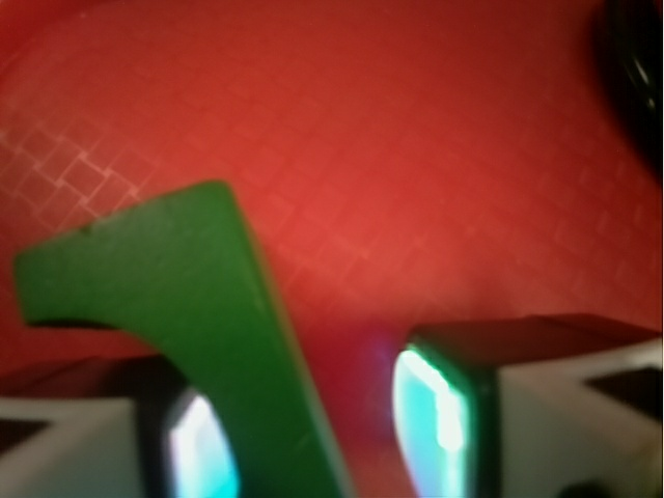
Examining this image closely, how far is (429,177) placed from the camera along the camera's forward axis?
76mm

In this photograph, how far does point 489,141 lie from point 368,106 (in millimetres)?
30

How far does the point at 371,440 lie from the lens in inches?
2.53

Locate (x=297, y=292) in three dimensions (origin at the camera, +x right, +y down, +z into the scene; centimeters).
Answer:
(-0.4, 0.8, 6.9)

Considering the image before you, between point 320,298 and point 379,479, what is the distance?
3.6 cm

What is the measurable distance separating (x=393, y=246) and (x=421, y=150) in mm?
24

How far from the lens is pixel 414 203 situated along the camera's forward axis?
0.075 meters

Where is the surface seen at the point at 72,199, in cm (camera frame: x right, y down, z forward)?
(-5.2, -1.2, 7.1)

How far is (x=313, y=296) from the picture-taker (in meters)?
0.069

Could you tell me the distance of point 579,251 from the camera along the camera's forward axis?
76 mm

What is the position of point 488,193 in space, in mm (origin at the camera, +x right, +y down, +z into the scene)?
(39, -14, 77)

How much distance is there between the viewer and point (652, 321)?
7.3 centimetres

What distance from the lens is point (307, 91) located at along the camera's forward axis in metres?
0.079

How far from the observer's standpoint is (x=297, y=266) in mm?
70

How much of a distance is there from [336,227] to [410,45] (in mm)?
53

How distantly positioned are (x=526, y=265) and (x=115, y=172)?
0.092m

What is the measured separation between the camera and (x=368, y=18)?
0.085m

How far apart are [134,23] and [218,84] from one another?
3.1 cm
